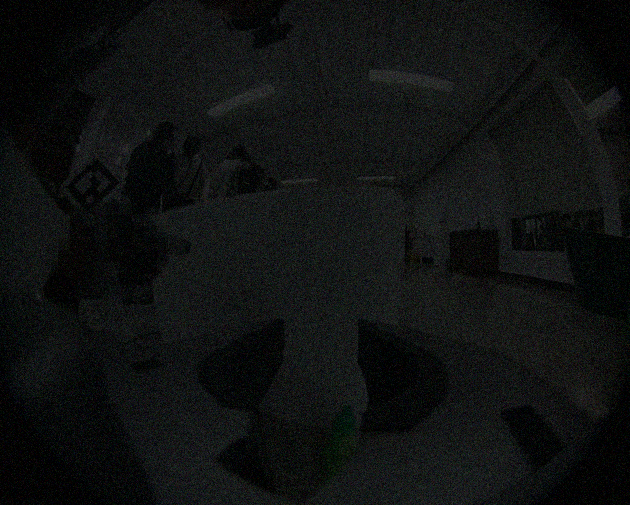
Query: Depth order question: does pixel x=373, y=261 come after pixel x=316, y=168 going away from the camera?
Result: No.
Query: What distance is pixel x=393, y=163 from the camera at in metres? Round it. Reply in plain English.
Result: Roughly 3.7 m from the viewpoint.
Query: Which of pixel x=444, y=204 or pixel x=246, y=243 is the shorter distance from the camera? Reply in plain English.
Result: Should be pixel x=246, y=243.
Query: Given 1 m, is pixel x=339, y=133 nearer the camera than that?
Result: No.
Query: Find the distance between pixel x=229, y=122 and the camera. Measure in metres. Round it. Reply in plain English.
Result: Maybe 2.2 m.
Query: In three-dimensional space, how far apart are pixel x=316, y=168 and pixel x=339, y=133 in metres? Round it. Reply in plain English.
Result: ~1.6 m
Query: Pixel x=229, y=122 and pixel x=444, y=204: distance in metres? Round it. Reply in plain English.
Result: Straight line: 5.4 m.
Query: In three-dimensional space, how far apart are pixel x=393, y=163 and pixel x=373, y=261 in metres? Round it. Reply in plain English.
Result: About 4.8 m, straight-line.
